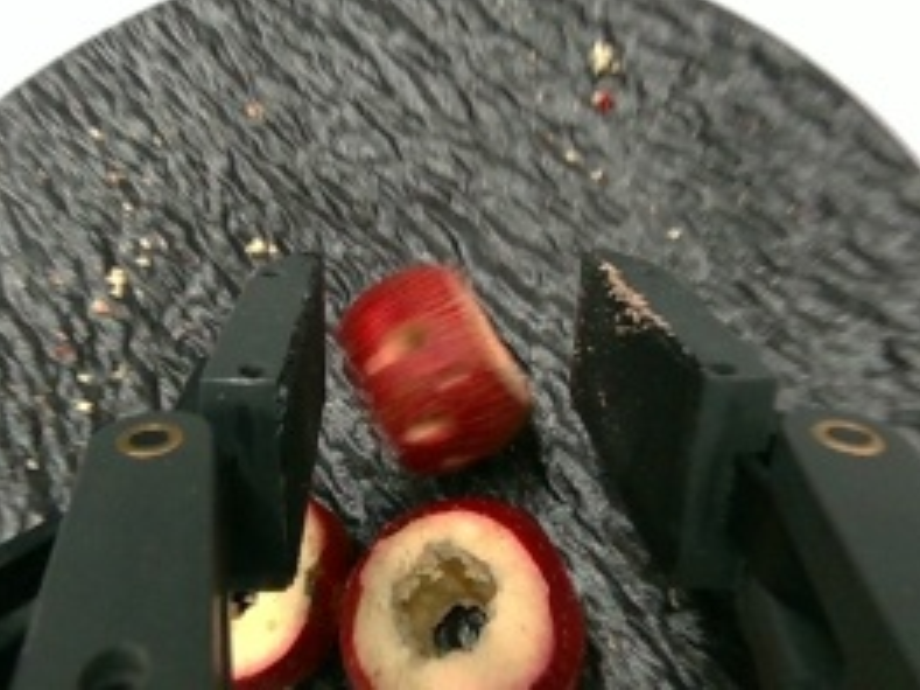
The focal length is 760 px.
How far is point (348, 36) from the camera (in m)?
0.164
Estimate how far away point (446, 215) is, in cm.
14.2
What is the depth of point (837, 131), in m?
0.119
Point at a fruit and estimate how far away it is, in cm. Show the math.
Location: (463, 614)
Endpoints: (348, 593), (575, 593)
Size in the image = 575 - 348 = 227 px
Real size ≈ 2.8 cm
Distance from the camera = focal length * real size / size in the image = 760 * 2.8 / 227 = 9.4 cm
